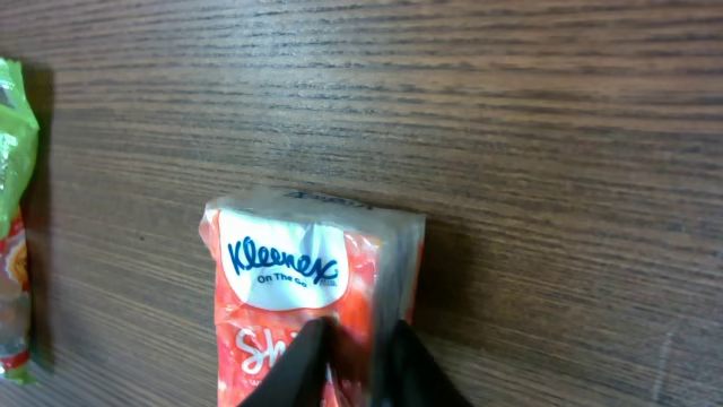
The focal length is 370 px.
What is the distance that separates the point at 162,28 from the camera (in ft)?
0.387

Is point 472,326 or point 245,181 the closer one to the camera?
point 472,326

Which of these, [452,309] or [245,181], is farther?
[245,181]

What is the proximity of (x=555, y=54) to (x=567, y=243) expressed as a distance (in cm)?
4.1

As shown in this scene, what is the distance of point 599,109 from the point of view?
7.4 centimetres

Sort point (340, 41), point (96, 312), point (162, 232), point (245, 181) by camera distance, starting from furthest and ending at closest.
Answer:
point (96, 312) → point (162, 232) → point (245, 181) → point (340, 41)

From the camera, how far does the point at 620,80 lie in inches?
2.81

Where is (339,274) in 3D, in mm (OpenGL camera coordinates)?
(-4, -15, -79)

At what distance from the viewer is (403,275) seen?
87 mm

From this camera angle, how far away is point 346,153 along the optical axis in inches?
3.92

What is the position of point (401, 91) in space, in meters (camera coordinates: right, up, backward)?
(0.011, 0.027, -0.090)

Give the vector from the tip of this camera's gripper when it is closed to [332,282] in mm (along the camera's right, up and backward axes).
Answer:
(-5, 18, 15)

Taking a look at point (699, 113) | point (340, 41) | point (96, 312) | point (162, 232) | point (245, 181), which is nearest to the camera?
point (699, 113)

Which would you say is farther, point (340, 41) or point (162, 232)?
point (162, 232)

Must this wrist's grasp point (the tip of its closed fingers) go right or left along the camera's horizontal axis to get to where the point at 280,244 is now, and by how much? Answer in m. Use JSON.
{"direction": "left", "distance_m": 0.017}

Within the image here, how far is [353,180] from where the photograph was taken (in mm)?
101

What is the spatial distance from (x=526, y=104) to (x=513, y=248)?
0.033m

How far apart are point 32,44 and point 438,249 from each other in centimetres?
18.0

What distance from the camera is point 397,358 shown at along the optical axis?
0.077m

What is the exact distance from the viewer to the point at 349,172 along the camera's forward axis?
0.101 metres

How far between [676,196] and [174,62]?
13.9 cm

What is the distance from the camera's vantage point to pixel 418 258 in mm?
94

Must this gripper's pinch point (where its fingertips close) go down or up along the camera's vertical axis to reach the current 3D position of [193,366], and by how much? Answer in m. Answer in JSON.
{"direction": "down", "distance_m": 0.033}

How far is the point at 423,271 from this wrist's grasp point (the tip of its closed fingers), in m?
0.024

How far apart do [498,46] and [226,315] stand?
9.2cm

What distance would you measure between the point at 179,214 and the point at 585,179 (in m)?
0.127

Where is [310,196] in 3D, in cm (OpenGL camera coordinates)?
(-1.4, 0.2, -10.5)
